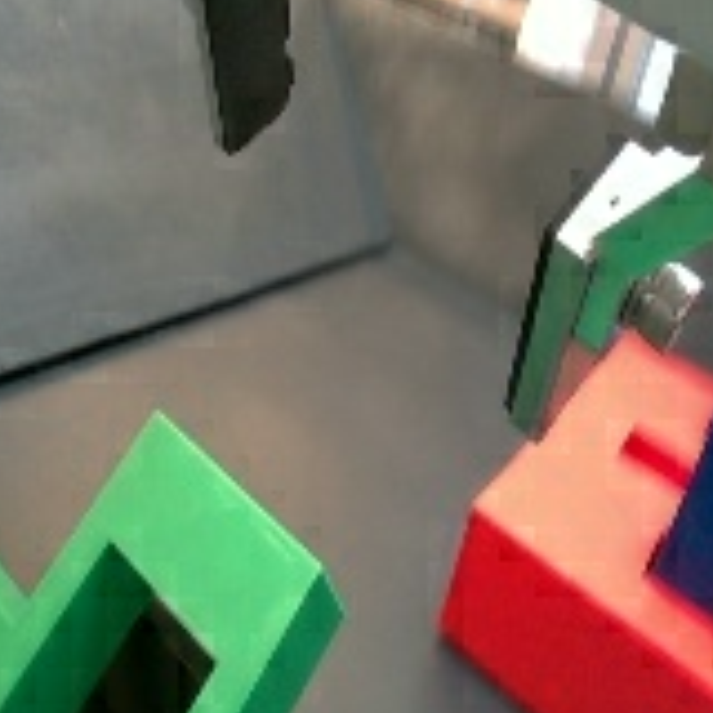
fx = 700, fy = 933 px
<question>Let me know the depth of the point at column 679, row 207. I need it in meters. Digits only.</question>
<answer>0.10</answer>
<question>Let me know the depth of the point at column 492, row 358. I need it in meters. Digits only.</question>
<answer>0.51</answer>
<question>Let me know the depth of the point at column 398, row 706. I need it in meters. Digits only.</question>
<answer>0.27</answer>
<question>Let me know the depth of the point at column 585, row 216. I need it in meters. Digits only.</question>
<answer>0.11</answer>
